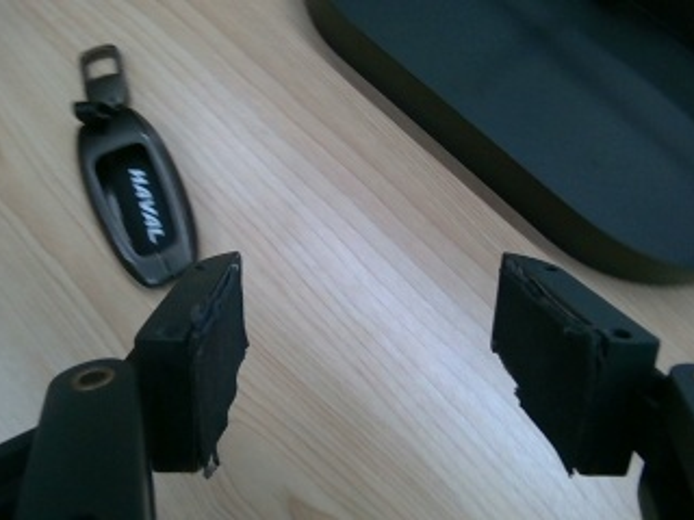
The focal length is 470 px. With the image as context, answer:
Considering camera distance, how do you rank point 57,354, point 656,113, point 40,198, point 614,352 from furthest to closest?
point 656,113, point 40,198, point 57,354, point 614,352

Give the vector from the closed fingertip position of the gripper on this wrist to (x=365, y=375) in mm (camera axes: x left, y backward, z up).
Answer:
(-3, -93, -44)

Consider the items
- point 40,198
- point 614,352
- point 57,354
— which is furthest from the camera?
point 40,198

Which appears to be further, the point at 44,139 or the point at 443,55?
the point at 443,55

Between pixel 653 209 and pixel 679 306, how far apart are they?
4.9cm

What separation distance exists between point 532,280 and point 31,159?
239mm

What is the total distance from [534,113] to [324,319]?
15.6cm

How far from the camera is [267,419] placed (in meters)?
0.197

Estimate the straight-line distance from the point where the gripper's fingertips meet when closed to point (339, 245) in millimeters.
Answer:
111

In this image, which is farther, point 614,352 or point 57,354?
point 57,354

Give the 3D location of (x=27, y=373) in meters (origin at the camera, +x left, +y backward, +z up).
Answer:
(0.137, -0.195, -0.049)

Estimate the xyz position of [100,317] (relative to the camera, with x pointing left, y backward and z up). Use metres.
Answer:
(0.109, -0.204, -0.026)

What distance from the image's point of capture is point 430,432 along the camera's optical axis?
20.1cm

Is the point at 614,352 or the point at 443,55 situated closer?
the point at 614,352

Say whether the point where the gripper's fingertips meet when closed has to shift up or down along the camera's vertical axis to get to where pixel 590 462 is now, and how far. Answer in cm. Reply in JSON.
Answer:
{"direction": "down", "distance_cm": 2.4}

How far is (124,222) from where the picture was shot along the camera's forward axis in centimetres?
20.2

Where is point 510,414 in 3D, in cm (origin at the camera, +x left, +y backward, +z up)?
(-7.0, -20.6, -6.7)

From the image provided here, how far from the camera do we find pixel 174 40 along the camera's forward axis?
0.251 m

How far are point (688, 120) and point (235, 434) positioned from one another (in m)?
0.279

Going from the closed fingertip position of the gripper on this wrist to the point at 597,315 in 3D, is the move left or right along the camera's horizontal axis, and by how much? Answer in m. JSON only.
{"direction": "right", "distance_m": 0.035}

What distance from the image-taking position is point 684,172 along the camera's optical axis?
246mm

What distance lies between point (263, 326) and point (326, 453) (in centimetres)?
6.0

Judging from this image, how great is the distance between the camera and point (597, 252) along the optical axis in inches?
8.49

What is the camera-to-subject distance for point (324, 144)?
0.782ft

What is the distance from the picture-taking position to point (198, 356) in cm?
6.9

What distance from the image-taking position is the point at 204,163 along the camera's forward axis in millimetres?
230

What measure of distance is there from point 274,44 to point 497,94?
0.404 ft
